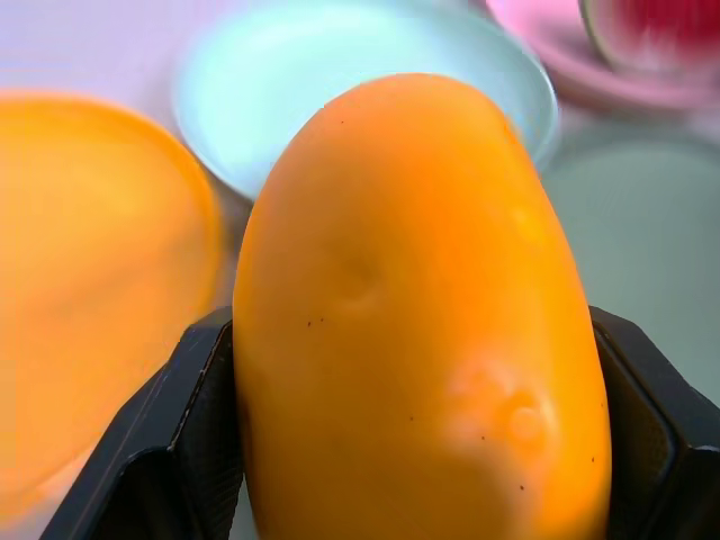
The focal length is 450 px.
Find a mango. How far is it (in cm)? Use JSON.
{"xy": [416, 327], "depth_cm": 5.9}
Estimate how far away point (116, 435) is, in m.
0.060
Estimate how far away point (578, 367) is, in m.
0.062
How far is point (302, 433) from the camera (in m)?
0.063
